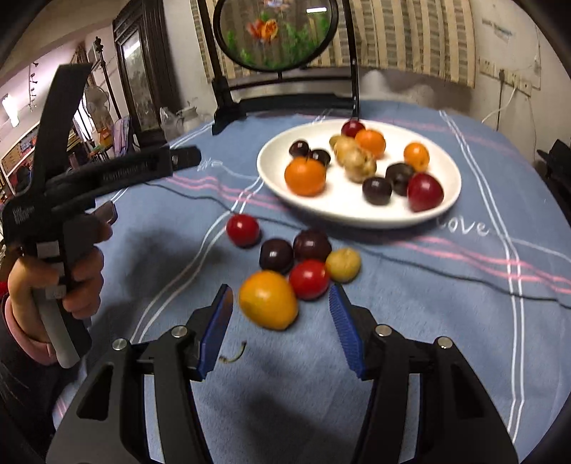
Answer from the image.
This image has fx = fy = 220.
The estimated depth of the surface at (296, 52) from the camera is 0.357 m.
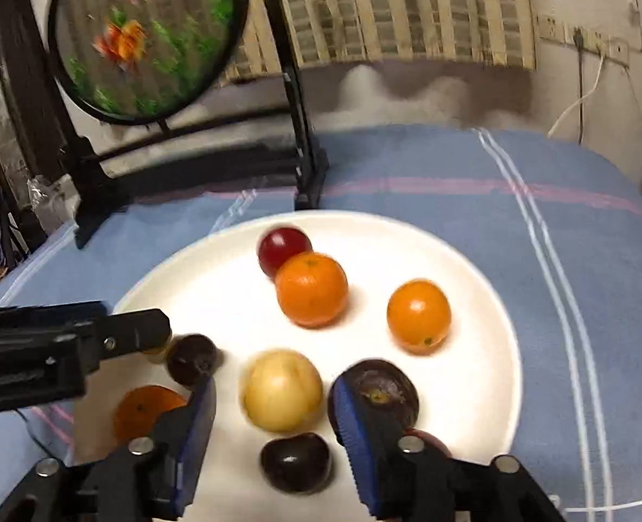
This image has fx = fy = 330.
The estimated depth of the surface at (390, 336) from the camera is 0.194 m.
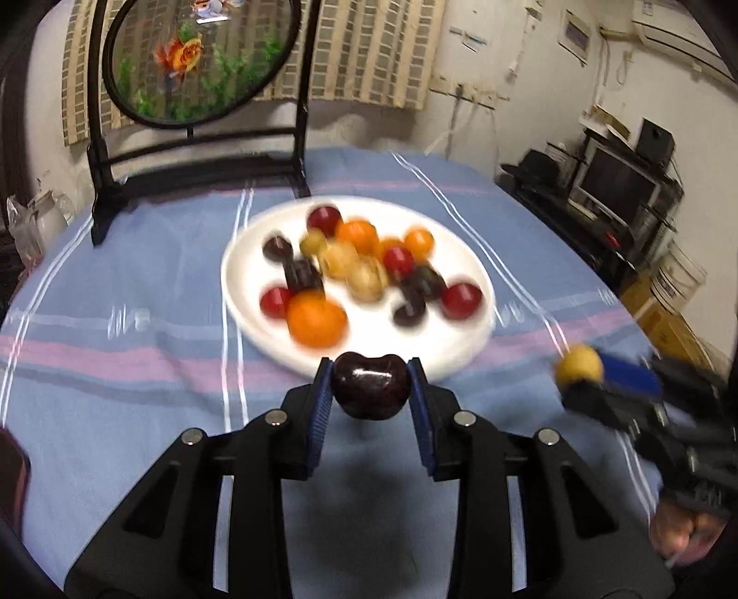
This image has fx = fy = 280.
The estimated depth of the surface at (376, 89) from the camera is 0.747 m.
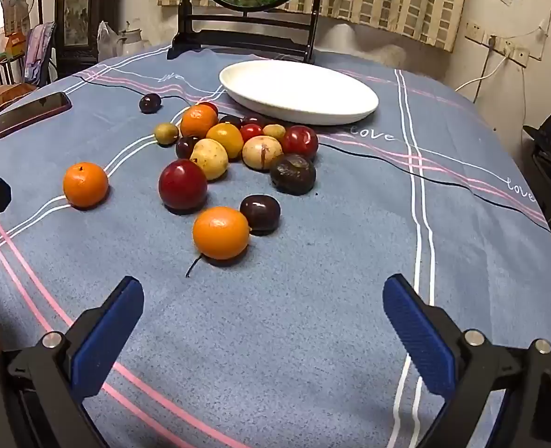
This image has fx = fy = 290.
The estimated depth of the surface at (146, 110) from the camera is 0.360 m.
